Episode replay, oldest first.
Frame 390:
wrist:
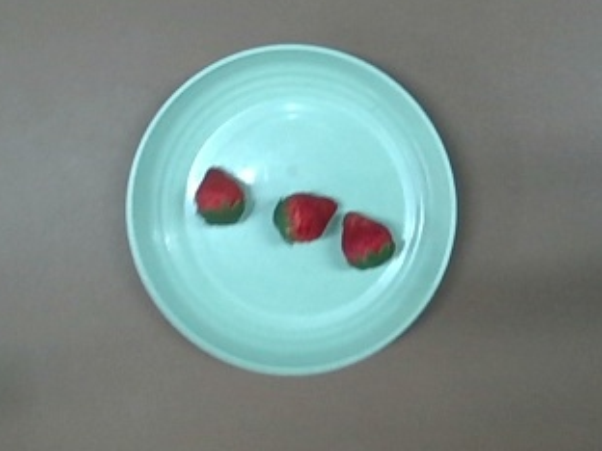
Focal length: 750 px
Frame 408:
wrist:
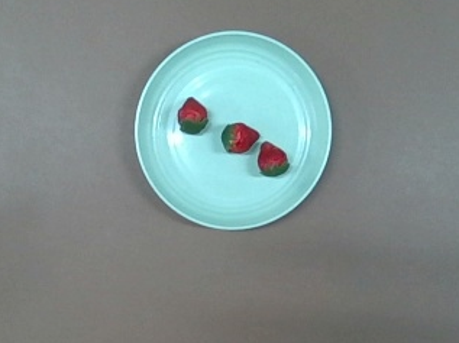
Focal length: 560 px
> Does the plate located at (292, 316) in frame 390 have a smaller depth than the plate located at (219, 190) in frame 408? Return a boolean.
true
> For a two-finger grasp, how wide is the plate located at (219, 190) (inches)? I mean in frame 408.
7.8 inches
